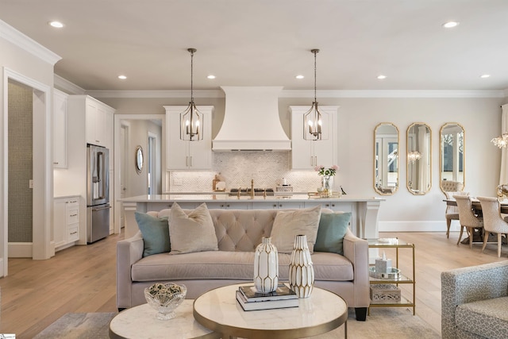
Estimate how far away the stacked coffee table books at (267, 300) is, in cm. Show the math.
Edges: (236, 299), (296, 294)
Actual size ≈ 31.1 cm
Size in pixels = √((296 − 236)² + (299 − 294)²) = 60 px
Focal length ≈ 400 px
Distance from the camera = focal length × actual size / size in pixels = 400 × 31.1 / 60 = 207.3 cm
